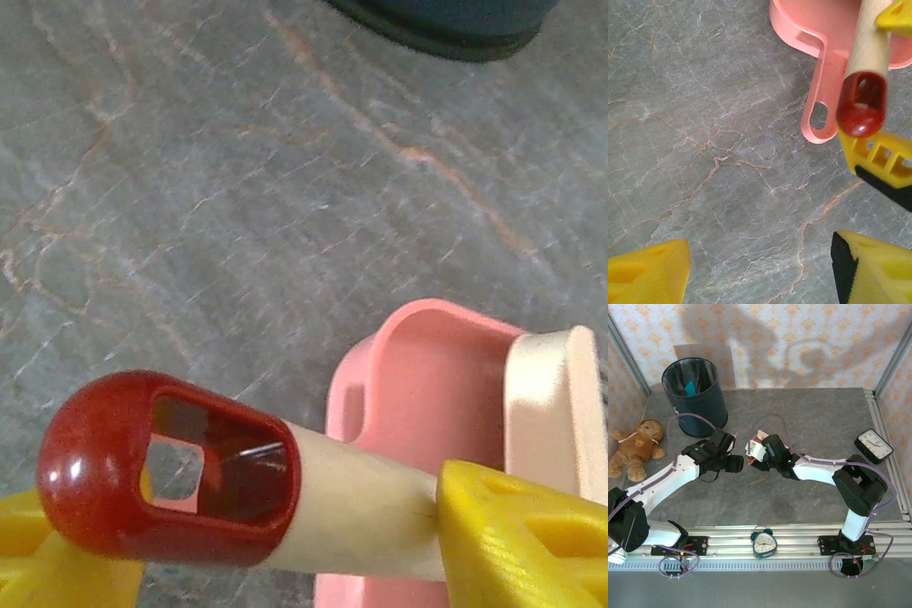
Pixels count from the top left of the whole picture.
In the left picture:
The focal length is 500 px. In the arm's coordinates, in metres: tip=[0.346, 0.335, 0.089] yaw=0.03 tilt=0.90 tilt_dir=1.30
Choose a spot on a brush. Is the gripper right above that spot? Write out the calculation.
Brush: at (370, 494)
Spot straight below the gripper: (295, 485)
Gap right in the image ≈ 0.008 m
Gap up in the image ≈ -0.001 m
Image right, in the arm's axes = (cos(yaw), sin(yaw)) = (cos(0.03), sin(0.03)) = (1.000, 0.030)
Image up, in the arm's axes = (-sin(yaw), cos(yaw)) = (-0.030, 1.000)
Move = gap right × image right + gap up × image up = 0.008 × (1.000, 0.030) + (-0.001) × (-0.030, 1.000) = (0.008, -0.001) m
Goal = tip + move = (0.346, 0.335) + (0.008, -0.001) = (0.354, 0.334) m
Length of the move = √(0.008² + (-0.001)²) = 0.008 m
Lined up (within 0.02 m)? 0.008 < 0.02, so yes
